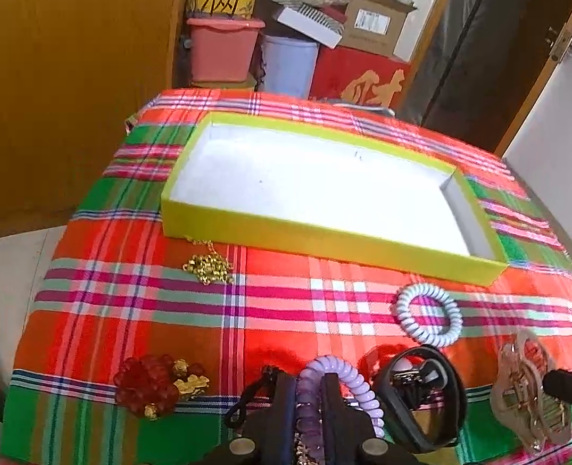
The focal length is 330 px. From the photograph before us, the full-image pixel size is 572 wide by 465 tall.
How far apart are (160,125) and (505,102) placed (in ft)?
7.026

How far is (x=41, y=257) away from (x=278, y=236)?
2.914ft

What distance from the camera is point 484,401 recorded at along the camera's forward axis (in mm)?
172

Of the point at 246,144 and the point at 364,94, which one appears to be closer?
the point at 246,144

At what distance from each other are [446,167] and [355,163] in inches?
4.16

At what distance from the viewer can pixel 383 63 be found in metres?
1.100

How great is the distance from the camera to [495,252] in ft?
0.822

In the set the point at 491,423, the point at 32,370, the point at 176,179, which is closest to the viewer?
the point at 32,370

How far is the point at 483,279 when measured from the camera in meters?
0.243

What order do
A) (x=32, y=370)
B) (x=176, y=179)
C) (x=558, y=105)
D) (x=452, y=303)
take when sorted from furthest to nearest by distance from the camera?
(x=558, y=105) → (x=176, y=179) → (x=452, y=303) → (x=32, y=370)

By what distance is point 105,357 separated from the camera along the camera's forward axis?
15.6 cm

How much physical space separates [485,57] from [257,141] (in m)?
1.955

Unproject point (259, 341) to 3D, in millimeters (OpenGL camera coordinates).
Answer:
(-16, -63, -182)

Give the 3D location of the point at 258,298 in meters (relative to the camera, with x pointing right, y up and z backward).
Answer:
(-0.017, -0.041, -0.204)

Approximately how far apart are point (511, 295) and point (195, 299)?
0.914 feet

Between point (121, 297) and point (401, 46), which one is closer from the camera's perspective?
point (121, 297)

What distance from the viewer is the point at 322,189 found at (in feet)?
0.977

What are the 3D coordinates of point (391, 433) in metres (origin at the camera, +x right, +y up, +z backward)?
(0.057, -0.108, -0.148)

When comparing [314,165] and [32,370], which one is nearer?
[32,370]

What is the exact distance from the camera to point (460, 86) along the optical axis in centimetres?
165.9

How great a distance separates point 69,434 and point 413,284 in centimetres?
24.3

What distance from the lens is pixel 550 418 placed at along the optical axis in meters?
0.136

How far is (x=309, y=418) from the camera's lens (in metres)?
0.107
